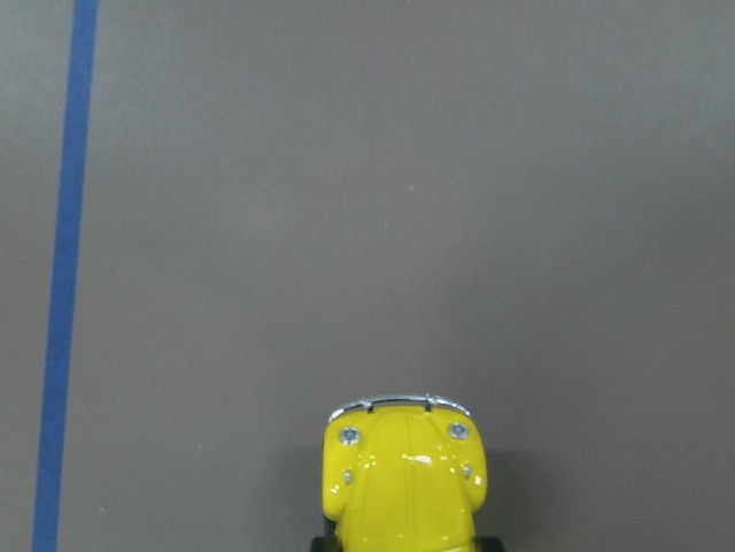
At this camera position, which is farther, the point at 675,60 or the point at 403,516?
the point at 675,60

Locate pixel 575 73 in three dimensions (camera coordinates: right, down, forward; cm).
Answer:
(9.3, -9.1, 23.7)

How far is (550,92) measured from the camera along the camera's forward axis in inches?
9.31

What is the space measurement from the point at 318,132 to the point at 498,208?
0.085 meters

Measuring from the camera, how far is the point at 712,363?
228 millimetres

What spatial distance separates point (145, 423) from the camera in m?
0.223

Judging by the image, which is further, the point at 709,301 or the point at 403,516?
the point at 709,301

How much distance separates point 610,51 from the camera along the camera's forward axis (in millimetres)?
238

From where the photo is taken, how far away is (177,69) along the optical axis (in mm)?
234

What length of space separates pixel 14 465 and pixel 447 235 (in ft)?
0.678

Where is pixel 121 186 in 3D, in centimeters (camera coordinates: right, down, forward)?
(-10.6, -3.9, 23.0)

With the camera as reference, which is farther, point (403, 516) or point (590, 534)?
point (590, 534)

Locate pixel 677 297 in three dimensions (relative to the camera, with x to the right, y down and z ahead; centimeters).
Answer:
(13.4, 0.8, 23.0)

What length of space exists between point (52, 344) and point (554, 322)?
0.213 metres

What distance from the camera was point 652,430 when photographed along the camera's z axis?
8.86 inches

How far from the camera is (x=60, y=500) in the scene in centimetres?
22.1

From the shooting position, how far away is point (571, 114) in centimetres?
23.6

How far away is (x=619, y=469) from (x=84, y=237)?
24.8cm

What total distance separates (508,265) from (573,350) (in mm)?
45

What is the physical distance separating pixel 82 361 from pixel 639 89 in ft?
0.886

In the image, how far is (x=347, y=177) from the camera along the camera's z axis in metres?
0.232
